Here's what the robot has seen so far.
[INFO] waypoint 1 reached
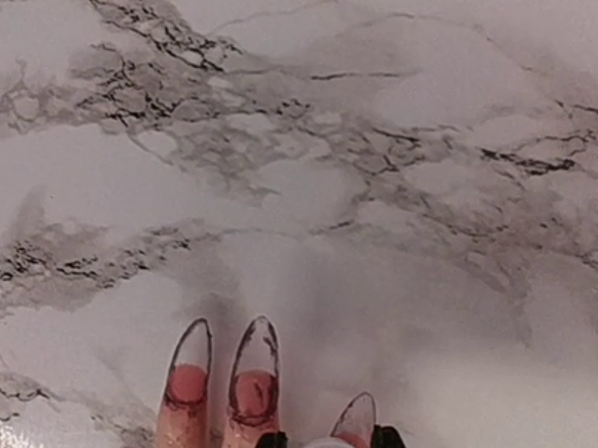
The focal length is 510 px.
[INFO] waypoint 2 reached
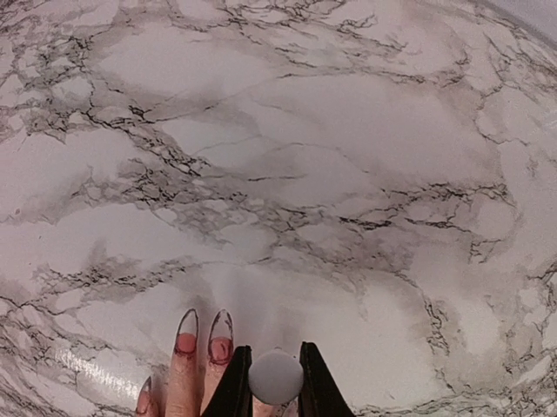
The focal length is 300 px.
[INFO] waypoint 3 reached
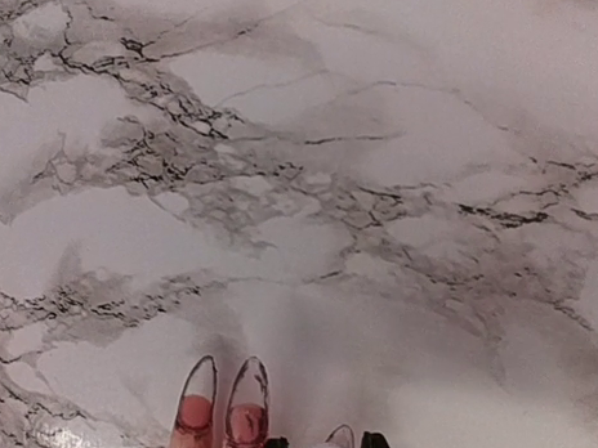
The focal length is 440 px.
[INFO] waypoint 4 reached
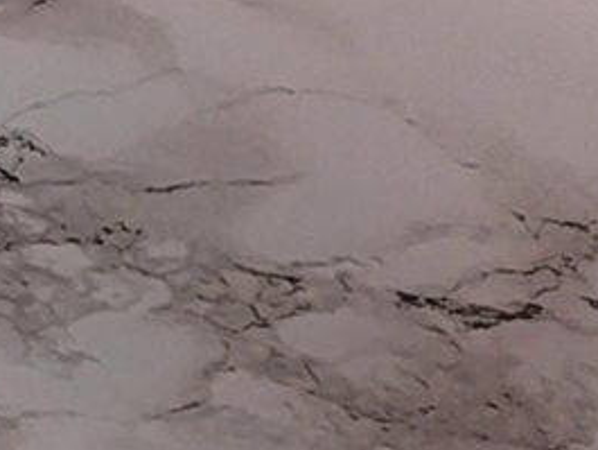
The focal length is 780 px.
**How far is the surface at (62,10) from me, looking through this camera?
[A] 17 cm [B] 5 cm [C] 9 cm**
A

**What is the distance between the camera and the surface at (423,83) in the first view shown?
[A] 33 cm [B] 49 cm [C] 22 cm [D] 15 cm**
D

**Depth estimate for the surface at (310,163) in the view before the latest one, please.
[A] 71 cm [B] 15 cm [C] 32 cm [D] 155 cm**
B

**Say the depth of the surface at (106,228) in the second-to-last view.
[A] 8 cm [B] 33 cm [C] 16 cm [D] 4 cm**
C

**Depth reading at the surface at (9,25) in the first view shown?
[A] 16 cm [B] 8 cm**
A

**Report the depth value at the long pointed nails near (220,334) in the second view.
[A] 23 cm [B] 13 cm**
B

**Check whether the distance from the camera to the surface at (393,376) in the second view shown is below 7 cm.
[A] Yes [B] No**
B

